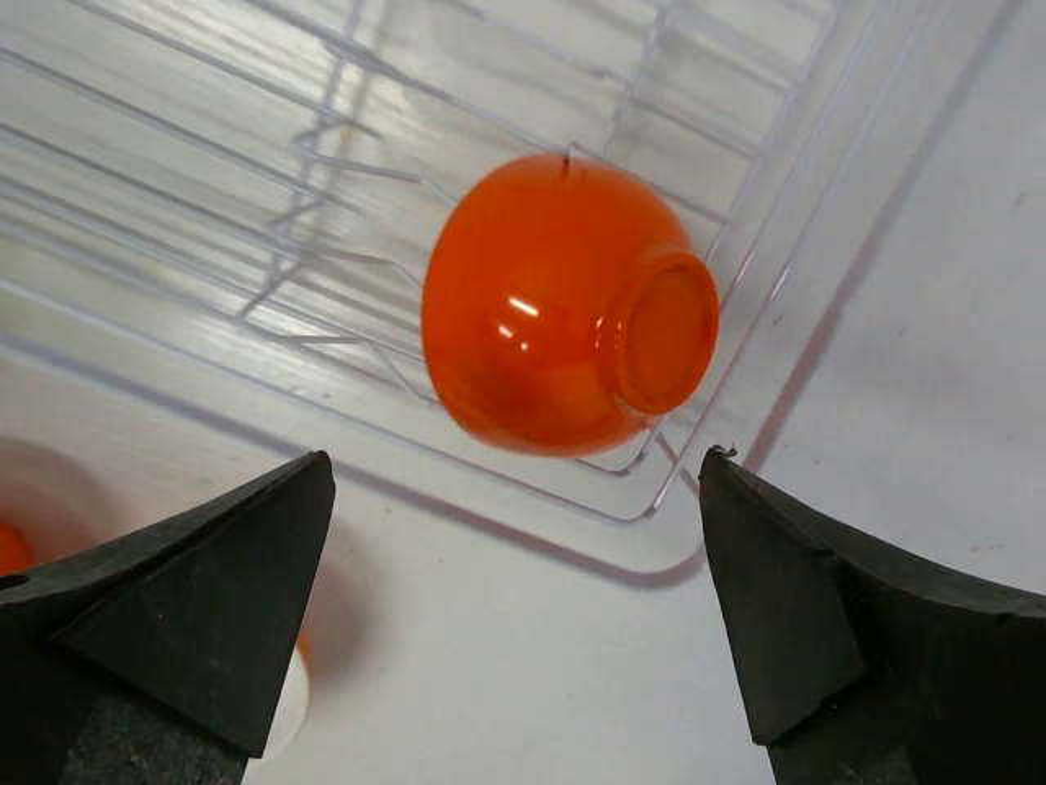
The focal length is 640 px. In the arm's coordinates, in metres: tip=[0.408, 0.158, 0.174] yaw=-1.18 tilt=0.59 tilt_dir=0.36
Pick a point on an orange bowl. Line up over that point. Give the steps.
Orange bowl: at (572, 303)
Going straight down, the gripper lands at: (518, 397)
Gap right in the image ≈ 0.017 m
Gap up in the image ≈ 0.031 m
Image right, in the arm's axes = (cos(yaw), sin(yaw)) = (cos(-1.18), sin(-1.18)) = (0.381, -0.925)
Image up, in the arm's axes = (-sin(yaw), cos(yaw)) = (0.925, 0.381)
Move = gap right · image right + gap up · image up = 0.017 · (0.381, -0.925) + 0.031 · (0.925, 0.381) = (0.035, -0.004) m
New position = tip + move = (0.408, 0.158) + (0.035, -0.004) = (0.443, 0.154) m
Distance to move = √(0.035² + (-0.004)²) = 0.035 m
Already lined up (within 0.02 m)? 0.035 ≥ 0.02, so no
